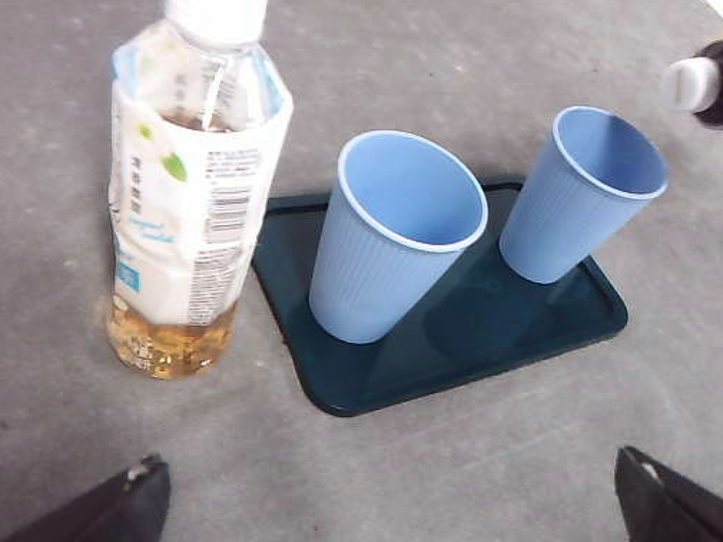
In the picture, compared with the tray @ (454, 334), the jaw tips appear lower.
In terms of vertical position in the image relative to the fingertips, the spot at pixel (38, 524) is further down.
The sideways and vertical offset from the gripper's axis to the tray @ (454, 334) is 3.9 cm right and 9.5 cm down.
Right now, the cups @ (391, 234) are 19.7 cm from the gripper tips.
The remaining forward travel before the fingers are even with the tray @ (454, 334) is 29.8 cm.
